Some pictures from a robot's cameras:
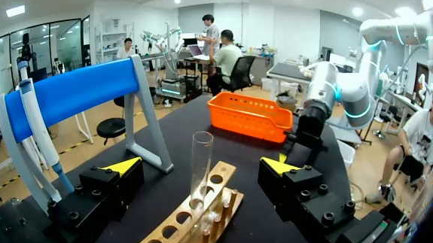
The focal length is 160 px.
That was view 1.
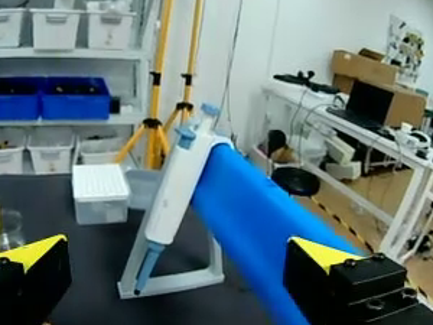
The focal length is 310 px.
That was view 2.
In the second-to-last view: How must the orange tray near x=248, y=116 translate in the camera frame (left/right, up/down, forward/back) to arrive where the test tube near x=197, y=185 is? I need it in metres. 0.152 m left, then 0.056 m down, then 0.304 m back
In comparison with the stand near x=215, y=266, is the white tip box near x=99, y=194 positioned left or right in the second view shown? left
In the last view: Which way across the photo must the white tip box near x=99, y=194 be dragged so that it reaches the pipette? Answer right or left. right
